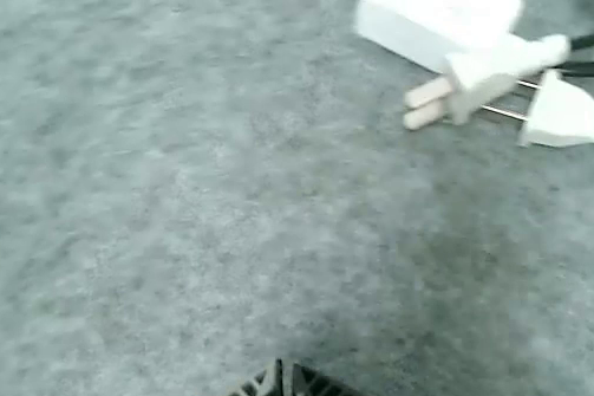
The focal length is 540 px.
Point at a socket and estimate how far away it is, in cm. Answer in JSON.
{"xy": [433, 21], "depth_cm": 15.1}
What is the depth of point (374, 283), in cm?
14.9
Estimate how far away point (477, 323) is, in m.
0.148
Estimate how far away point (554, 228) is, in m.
0.151
